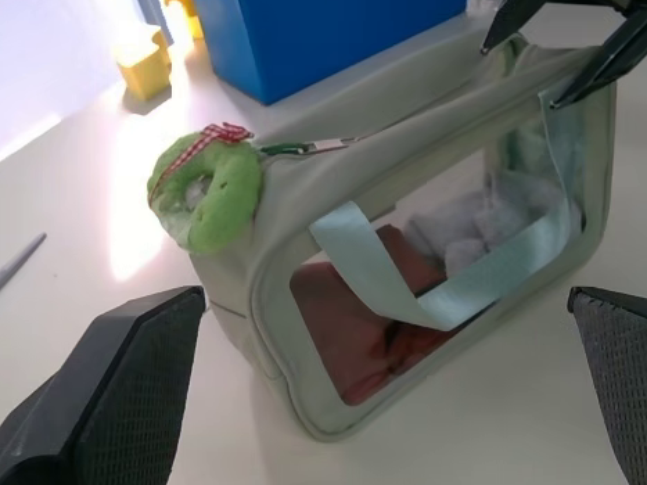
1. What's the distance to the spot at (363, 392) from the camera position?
30.1 cm
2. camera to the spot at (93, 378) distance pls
6.6 cm
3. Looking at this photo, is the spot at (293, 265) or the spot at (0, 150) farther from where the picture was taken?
The spot at (0, 150)
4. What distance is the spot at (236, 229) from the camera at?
23.6 cm
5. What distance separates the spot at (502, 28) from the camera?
27.8 cm
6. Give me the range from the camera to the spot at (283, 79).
62.0 cm
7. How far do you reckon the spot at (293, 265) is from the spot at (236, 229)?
2.9 cm
